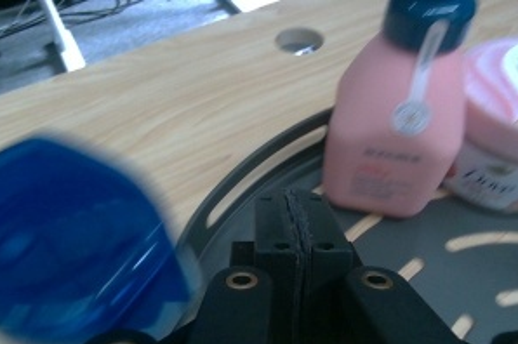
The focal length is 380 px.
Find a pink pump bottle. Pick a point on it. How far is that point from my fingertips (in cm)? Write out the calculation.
Where the fingertips would meet: pixel (284, 233), depth ≈ 11.4 cm
Pink pump bottle: pixel (397, 125), depth ≈ 18.7 cm
Ahead = object depth - fingertip depth = 18.7 - 11.4 = 7.3 cm
Right of the fingertips ≈ 6.2 cm
Down from the fingertips ≈ -4.9 cm
Straight-line distance = √(ahead² + right² + down²) = √(7.3² + 6.2² + (-4.9)²) = 10.8 cm
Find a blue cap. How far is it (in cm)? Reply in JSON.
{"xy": [402, 18], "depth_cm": 16.4}
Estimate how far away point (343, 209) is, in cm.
25.9
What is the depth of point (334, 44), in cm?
38.1
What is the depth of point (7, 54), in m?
1.538
